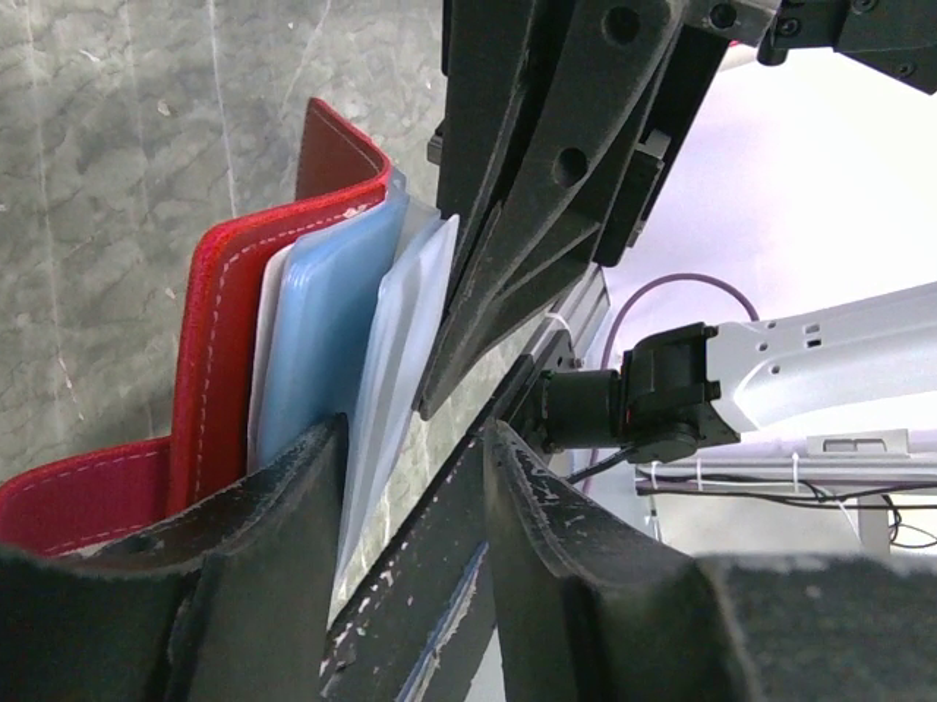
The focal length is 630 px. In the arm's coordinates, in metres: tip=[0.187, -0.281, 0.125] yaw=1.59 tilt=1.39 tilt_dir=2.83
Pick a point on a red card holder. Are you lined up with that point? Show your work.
Red card holder: at (71, 505)
Where the gripper would land if lowered vertically: (116, 458)
Offset right in the image ≈ -0.047 m
Offset up in the image ≈ -0.020 m
Image right, in the arm's axes = (cos(yaw), sin(yaw)) = (cos(1.59), sin(1.59)) = (-0.019, 1.000)
Image up, in the arm's axes = (-sin(yaw), cos(yaw)) = (-1.000, -0.019)
Move = offset right × image right + offset up × image up = -0.047 × (-0.019, 1.000) + (-0.020) × (-1.000, -0.019) = (0.021, -0.047) m
New position = tip + move = (0.187, -0.281) + (0.021, -0.047) = (0.208, -0.328) m
Length of the move = √(0.021² + (-0.047)²) = 0.051 m
Lined up (within 0.02 m)? 0.051 ≥ 0.02, so no
